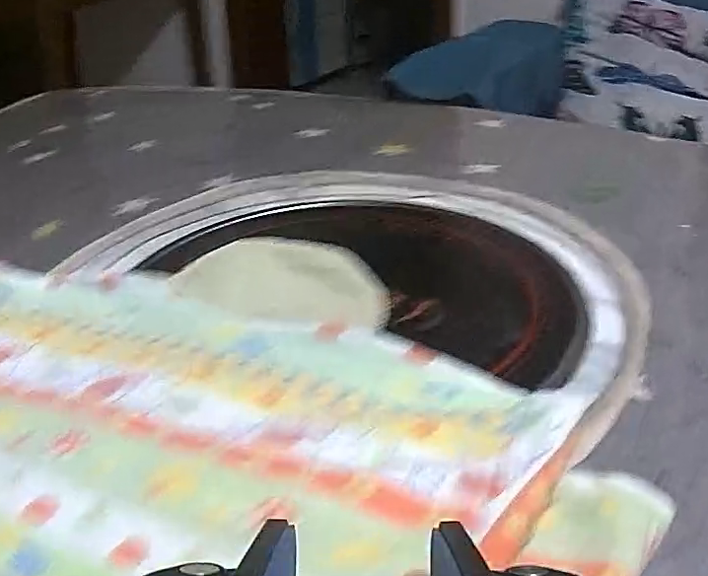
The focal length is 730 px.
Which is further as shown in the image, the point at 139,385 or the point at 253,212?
the point at 253,212

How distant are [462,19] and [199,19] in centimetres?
107.2

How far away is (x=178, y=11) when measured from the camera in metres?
2.687

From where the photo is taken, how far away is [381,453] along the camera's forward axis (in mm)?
235

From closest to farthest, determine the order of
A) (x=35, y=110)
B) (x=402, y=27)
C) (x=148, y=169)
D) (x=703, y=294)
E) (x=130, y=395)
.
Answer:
(x=130, y=395) → (x=703, y=294) → (x=148, y=169) → (x=35, y=110) → (x=402, y=27)

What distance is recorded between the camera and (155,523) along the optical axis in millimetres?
206

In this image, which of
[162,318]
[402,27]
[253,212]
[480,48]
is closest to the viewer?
[162,318]

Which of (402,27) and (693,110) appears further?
(402,27)

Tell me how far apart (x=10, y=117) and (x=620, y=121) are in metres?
1.347

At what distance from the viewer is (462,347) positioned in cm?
32.8

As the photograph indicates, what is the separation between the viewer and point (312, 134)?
628mm

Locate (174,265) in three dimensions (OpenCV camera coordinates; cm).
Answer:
(-10.4, -1.4, 41.4)

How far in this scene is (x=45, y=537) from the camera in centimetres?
20.0

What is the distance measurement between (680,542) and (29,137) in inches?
28.01

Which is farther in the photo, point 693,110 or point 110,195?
point 693,110

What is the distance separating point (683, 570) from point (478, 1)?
2186mm

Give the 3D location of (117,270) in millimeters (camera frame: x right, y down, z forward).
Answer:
(-138, -12, 414)

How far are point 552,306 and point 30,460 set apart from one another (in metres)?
0.250

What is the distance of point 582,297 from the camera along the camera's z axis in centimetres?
36.4

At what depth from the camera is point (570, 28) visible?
181.4cm

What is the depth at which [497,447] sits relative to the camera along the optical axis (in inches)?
9.26

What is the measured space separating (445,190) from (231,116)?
288mm

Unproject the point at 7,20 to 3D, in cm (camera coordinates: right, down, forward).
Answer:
(-108.2, -86.5, 201.6)
